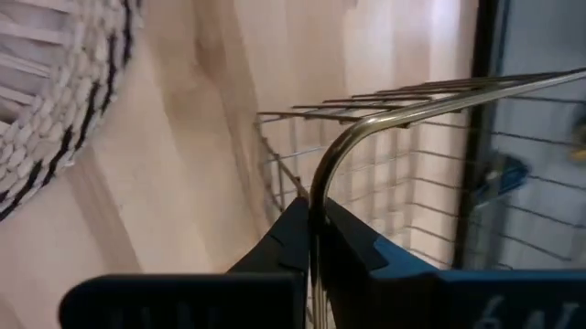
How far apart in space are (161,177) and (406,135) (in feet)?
0.692

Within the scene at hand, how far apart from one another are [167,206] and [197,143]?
0.046 m

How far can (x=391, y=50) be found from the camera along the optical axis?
23.9 cm

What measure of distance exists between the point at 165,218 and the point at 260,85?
110 millimetres

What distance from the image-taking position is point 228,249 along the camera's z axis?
22.7cm

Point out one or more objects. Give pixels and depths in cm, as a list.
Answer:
- basket (385, 164): 27.6 cm

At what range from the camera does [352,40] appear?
222 mm

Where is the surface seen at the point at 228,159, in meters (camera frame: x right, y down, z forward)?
(-0.043, -0.003, 0.207)

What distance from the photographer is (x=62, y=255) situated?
17.9cm

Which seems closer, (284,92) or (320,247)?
(320,247)

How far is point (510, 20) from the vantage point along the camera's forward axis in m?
0.277

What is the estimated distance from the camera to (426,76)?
0.860ft

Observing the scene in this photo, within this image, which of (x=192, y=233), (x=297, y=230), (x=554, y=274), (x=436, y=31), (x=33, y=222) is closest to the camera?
(x=554, y=274)

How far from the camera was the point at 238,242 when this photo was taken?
229 millimetres

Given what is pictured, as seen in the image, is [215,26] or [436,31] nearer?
[215,26]

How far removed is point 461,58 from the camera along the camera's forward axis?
0.897 feet

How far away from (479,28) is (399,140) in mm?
125

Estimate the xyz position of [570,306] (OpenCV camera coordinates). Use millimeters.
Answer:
(34, 17, 36)
